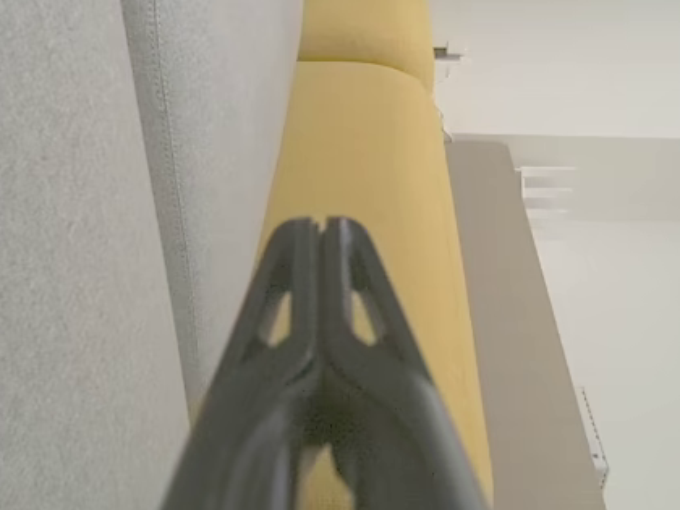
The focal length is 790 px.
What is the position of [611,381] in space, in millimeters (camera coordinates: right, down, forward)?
(594, 273, 1784)

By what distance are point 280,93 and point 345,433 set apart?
1.141 meters

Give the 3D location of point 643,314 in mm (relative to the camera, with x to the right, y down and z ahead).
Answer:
(734, 141, 1955)

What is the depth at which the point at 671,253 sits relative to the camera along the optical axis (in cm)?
215.3

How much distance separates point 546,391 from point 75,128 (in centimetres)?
126.0

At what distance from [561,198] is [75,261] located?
2.059 metres

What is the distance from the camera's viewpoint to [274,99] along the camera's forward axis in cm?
109.9

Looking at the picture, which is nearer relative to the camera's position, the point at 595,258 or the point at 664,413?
the point at 664,413

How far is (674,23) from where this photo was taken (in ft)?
9.166

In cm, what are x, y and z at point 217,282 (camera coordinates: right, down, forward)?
(-12.9, 2.8, 83.9)

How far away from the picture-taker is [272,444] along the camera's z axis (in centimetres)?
7.1

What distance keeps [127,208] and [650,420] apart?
1.551 m

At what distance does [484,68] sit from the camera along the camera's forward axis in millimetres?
2491

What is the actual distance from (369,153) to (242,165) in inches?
24.46

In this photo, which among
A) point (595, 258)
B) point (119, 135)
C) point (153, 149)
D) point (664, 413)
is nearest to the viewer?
point (119, 135)

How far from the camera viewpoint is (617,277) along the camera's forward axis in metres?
2.072

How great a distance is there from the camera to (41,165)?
0.924 ft

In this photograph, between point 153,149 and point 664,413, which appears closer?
point 153,149

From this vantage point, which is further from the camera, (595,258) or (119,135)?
(595,258)

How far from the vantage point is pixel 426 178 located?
144.2 centimetres

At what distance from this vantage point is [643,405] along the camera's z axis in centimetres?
173.4

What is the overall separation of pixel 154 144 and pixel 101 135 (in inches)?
13.48

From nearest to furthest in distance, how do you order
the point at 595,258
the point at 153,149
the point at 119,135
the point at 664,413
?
1. the point at 119,135
2. the point at 153,149
3. the point at 664,413
4. the point at 595,258
